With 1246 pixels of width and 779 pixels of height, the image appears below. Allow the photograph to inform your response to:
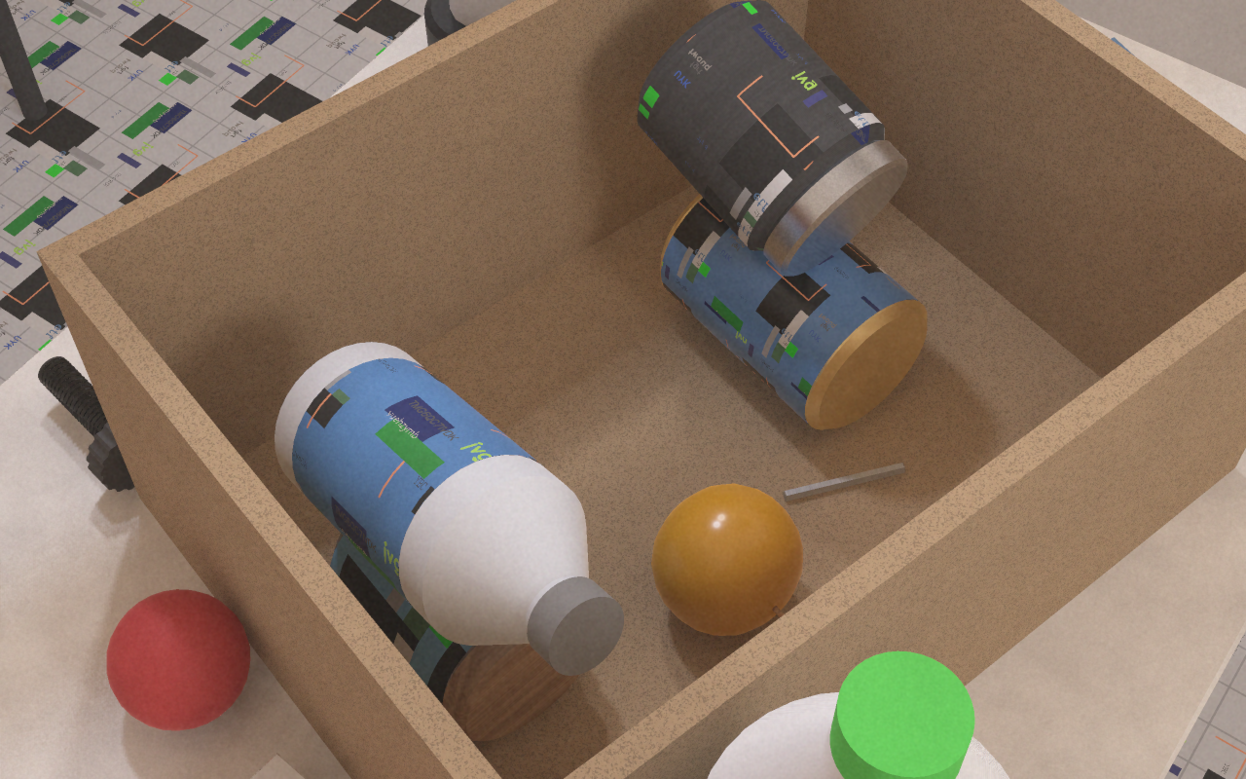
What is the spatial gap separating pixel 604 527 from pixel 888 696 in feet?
1.29

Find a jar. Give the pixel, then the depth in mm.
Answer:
(769, 135), 698 mm

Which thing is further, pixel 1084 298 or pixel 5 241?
pixel 5 241

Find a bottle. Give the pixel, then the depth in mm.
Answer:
(446, 506), 574 mm

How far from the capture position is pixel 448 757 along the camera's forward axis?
51.8 cm

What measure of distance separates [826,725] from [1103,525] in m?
0.33

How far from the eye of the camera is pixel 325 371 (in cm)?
64.2

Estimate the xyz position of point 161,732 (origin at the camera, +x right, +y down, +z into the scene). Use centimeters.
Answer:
(-19.1, 14.2, 70.7)

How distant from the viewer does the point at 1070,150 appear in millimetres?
745

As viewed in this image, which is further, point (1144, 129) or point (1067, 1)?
point (1067, 1)

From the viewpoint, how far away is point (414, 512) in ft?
1.91

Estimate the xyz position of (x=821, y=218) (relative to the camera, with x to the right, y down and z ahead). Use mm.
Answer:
(80, -69, 695)

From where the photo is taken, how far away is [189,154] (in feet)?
6.49

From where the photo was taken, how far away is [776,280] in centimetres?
75.7

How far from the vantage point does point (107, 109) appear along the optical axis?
6.631ft

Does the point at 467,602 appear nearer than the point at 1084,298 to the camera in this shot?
Yes

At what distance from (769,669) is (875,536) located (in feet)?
0.77

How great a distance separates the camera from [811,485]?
2.525 ft

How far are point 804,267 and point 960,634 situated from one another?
0.17 metres
